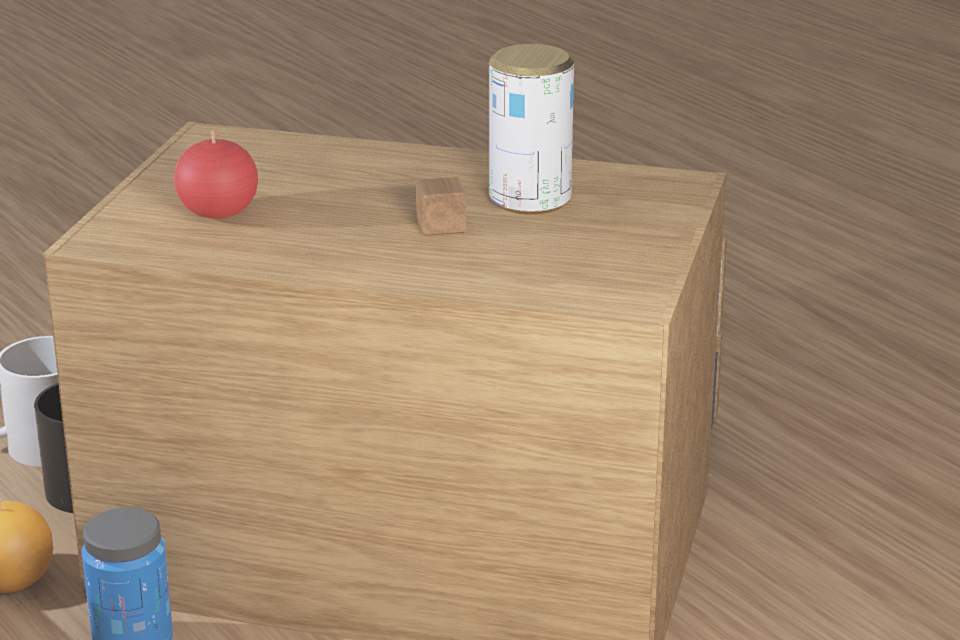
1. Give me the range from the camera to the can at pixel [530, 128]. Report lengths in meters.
1.49
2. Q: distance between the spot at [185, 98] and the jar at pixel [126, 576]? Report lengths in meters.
1.30
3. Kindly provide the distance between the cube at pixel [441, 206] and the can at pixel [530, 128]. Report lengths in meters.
0.09
